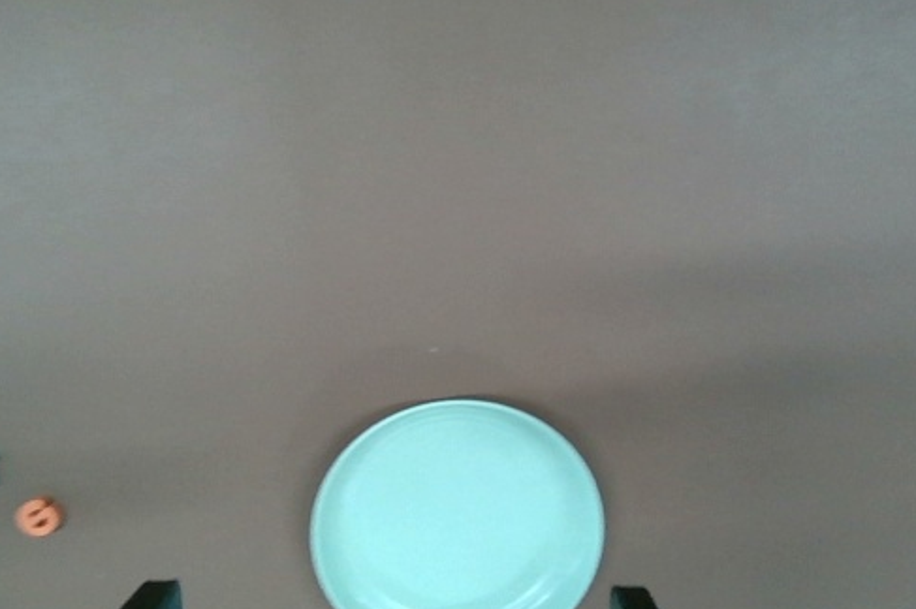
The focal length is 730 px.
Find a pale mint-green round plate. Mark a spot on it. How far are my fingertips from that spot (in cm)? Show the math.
Where the fingertips would meet: pixel (402, 602), depth ≈ 16.4 cm
Pale mint-green round plate: pixel (459, 517), depth ≈ 51.3 cm
Forward = object depth - fingertip depth = 51.3 - 16.4 = 34.9 cm
Right of the fingertips ≈ 1.7 cm
Down from the fingertips ≈ 6.7 cm
Distance = √(forward² + right² + down²) = √(34.9² + 1.7² + 6.7²) = 35.6 cm
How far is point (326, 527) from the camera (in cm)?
49.7
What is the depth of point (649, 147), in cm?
46.6
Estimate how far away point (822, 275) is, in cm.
48.9
